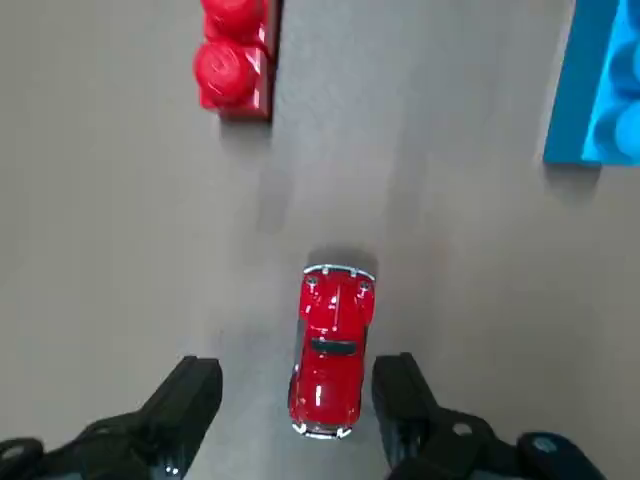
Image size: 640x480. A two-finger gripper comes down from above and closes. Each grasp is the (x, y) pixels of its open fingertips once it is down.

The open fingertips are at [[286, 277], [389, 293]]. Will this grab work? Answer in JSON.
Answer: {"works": false, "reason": "off_balance"}

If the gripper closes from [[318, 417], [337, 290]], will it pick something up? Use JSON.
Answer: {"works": false, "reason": "too_narrow"}

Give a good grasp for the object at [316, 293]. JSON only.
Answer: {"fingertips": [[277, 346], [378, 359]]}

